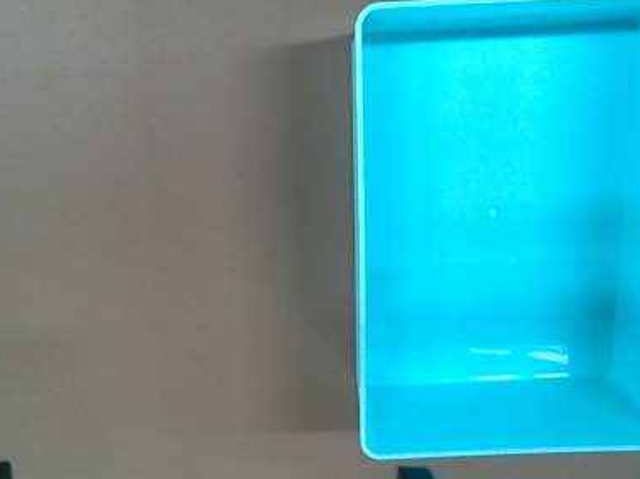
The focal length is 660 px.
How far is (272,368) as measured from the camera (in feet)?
1.88

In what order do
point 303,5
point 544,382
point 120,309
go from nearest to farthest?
point 303,5
point 120,309
point 544,382

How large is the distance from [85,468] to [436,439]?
1.050 feet

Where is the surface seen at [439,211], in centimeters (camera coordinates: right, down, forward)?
(9.7, -2.3, 55.2)

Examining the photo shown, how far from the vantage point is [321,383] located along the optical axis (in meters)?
0.58

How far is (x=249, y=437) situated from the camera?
58.6 cm

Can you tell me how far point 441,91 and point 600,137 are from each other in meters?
0.13

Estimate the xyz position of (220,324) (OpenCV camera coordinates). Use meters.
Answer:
(-0.087, 0.074, 0.561)

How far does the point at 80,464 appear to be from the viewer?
582mm

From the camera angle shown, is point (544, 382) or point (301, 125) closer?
point (301, 125)

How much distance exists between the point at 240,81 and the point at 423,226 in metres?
0.19

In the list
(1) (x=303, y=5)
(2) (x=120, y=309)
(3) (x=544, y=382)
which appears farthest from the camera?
(3) (x=544, y=382)

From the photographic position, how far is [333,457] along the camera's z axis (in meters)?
0.60

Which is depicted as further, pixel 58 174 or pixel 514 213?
pixel 514 213

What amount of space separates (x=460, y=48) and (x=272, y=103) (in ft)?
0.50

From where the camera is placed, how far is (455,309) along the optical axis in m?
0.57

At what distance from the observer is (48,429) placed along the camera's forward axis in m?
0.57

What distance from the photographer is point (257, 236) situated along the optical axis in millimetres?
546

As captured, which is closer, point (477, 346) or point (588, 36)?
point (588, 36)

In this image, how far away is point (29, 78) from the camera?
50.3 cm

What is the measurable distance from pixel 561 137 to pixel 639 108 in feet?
0.20

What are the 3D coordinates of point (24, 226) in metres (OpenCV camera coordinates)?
(-0.249, -0.011, 0.529)

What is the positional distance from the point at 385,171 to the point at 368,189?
0.02 meters
